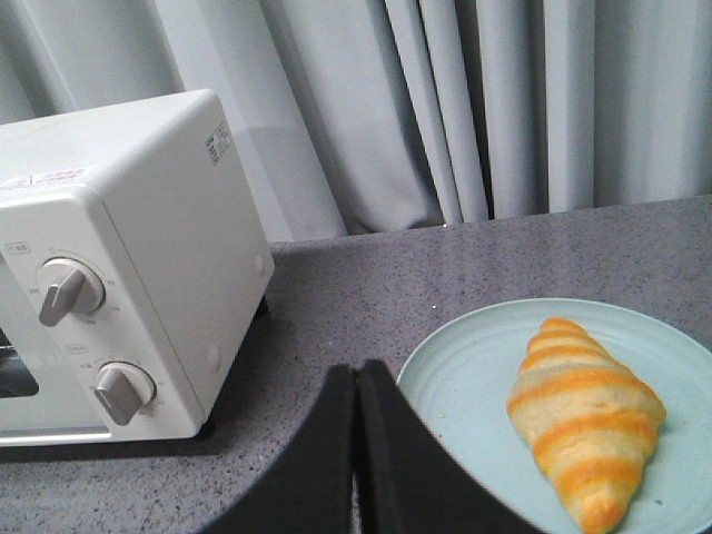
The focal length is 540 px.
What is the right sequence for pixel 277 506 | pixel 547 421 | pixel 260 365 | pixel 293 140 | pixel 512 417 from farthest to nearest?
pixel 293 140 → pixel 260 365 → pixel 512 417 → pixel 547 421 → pixel 277 506

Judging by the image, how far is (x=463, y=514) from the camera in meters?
0.06

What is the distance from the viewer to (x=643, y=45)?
500 mm

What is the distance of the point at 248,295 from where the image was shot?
460 millimetres

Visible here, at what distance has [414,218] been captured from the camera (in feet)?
2.09

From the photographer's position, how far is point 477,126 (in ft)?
1.86

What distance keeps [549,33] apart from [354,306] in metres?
0.31

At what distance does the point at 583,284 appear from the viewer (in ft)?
1.52

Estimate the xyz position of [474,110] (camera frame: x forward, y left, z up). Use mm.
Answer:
(560, -117, 148)

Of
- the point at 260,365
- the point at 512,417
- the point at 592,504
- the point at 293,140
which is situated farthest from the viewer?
the point at 293,140

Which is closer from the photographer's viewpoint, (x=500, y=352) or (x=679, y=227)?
(x=500, y=352)

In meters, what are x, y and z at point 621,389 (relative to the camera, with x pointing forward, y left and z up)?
(0.298, -0.142, -0.073)

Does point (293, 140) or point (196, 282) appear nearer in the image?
point (196, 282)

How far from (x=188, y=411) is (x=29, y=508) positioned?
13.9cm

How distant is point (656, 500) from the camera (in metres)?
0.29

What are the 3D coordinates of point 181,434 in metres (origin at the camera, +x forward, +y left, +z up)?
(0.363, 0.118, -0.118)

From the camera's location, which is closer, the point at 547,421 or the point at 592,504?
the point at 592,504

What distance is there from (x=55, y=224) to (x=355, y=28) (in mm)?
357

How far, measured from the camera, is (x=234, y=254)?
43.7cm

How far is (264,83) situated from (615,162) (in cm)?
37.2

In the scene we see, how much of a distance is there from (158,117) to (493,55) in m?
0.31

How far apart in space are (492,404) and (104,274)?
0.25 meters

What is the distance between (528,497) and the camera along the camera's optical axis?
0.30 metres
